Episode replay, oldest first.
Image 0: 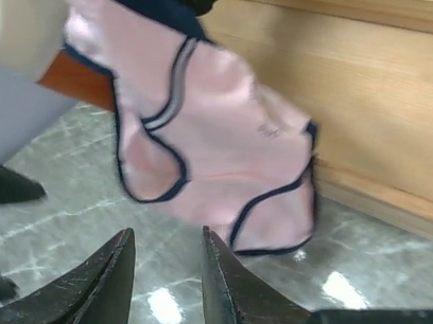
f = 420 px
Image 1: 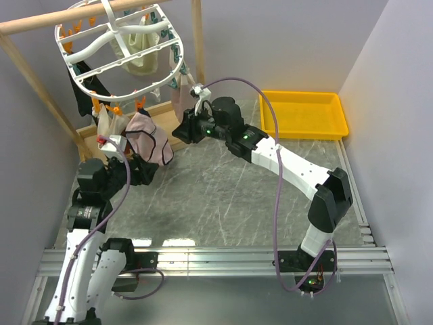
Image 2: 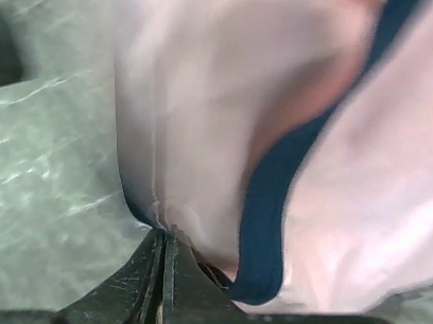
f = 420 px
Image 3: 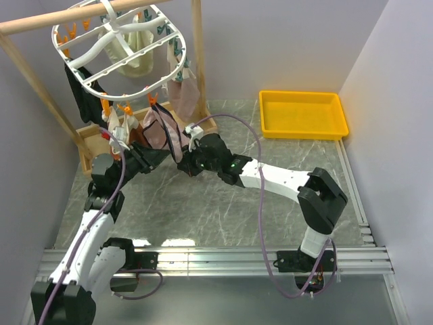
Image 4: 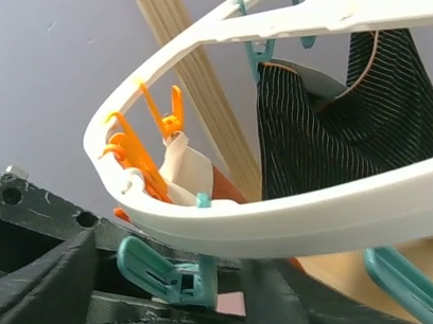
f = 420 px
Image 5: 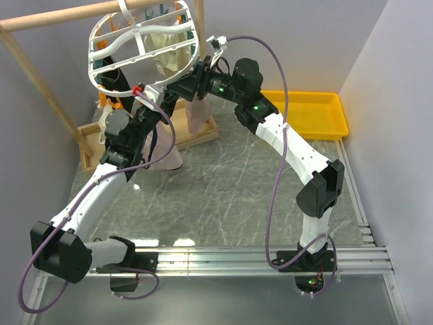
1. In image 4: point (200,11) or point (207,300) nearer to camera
Point (207,300).
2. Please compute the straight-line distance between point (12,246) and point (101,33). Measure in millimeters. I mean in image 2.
217 mm.
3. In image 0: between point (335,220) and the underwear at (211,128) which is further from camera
Point (335,220).
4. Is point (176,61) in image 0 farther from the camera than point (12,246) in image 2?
No.
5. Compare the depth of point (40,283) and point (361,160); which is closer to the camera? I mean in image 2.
Point (361,160).
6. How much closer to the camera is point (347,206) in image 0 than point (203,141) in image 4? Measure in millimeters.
248 mm.
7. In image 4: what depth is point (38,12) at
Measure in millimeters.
529 mm.
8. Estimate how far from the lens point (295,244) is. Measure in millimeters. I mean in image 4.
104 mm.
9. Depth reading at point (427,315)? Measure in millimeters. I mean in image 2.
258 mm.
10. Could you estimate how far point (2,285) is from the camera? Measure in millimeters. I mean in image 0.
204 mm.
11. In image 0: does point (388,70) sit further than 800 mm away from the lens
No.
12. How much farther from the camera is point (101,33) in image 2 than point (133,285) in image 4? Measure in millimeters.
231 mm.
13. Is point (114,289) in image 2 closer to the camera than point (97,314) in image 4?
Yes.
